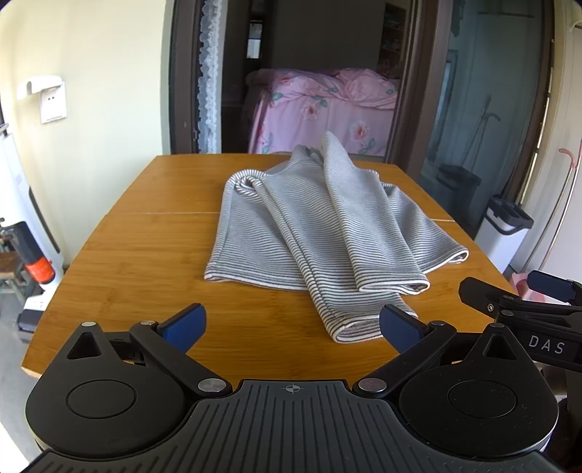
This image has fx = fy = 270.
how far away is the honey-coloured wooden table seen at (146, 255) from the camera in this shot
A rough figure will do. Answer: 285 millimetres
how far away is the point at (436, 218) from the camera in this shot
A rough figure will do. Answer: 438 millimetres
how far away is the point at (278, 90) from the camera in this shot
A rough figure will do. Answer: 1202 millimetres
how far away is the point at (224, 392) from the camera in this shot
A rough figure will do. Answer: 58 millimetres
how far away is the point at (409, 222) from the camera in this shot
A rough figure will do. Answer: 381 millimetres
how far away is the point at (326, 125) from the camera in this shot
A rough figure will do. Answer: 1369 millimetres
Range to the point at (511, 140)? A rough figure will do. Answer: 1068 millimetres
